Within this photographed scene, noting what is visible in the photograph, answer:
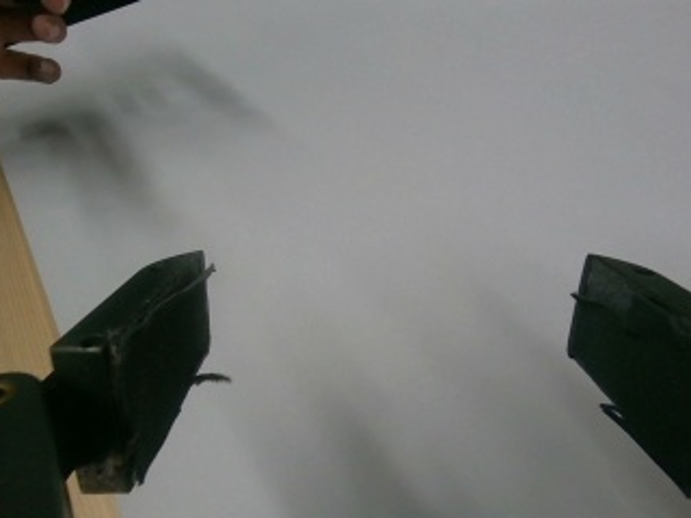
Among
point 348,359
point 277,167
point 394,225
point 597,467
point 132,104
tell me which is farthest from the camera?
point 132,104

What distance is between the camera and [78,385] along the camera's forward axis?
6.3cm

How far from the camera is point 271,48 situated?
37.8 centimetres

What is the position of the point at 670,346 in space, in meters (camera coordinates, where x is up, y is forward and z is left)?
(-0.013, 0.070, -0.048)

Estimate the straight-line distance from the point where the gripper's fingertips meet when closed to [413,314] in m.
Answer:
0.091

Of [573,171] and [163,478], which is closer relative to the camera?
[163,478]

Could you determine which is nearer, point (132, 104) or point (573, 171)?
point (573, 171)

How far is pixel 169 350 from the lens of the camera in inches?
3.00

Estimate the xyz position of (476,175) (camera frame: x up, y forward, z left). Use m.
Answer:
(0.044, 0.250, -0.069)

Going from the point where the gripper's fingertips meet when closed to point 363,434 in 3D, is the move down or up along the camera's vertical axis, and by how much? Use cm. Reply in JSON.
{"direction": "down", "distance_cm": 5.7}

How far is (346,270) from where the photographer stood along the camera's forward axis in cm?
21.9

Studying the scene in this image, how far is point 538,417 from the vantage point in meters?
0.165

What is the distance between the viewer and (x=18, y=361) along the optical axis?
227mm

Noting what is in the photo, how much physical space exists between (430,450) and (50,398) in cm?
13.0

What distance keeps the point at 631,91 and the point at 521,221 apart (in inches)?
5.21

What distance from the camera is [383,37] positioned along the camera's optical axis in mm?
365

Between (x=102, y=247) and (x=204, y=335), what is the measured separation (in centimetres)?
19.4

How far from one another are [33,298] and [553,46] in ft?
1.198

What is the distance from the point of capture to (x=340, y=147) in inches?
11.07

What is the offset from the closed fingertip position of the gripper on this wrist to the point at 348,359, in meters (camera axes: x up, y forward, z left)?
(-0.034, 0.077, 0.007)

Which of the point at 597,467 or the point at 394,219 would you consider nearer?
the point at 597,467

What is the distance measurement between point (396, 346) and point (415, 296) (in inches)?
1.01

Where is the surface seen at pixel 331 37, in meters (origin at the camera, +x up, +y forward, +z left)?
(0.178, 0.376, 0.011)

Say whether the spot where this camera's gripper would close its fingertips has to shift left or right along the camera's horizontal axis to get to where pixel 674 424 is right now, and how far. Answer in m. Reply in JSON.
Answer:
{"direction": "right", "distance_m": 0.041}

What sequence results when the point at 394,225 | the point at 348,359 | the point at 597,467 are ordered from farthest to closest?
the point at 394,225
the point at 348,359
the point at 597,467

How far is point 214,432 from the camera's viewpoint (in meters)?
0.176

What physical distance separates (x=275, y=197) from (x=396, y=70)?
144mm
